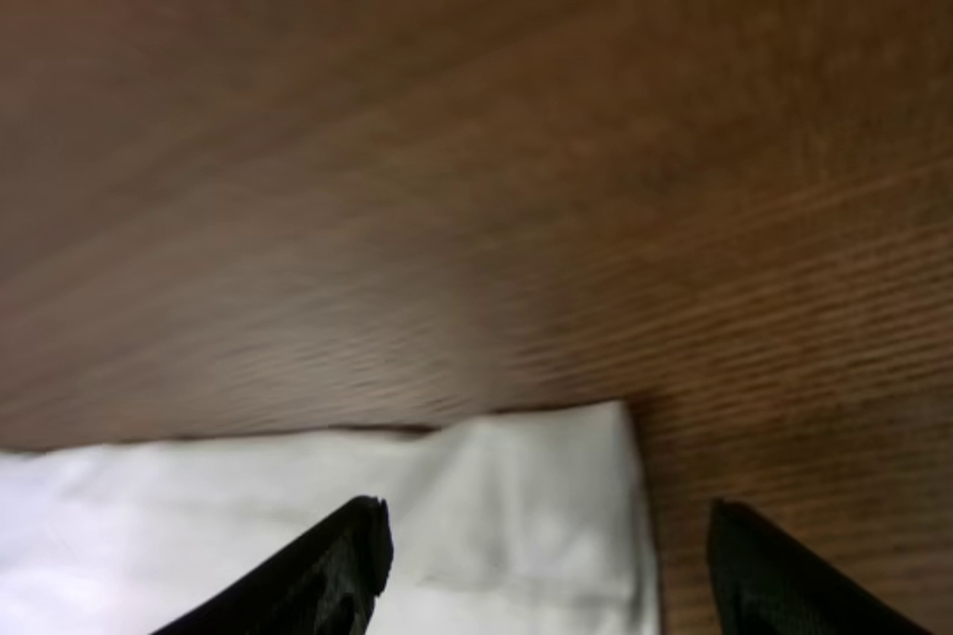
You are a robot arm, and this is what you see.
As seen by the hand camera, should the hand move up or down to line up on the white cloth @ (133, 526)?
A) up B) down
B
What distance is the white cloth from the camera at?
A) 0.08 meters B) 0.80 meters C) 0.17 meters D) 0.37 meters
C
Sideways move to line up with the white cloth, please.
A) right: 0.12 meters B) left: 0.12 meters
B
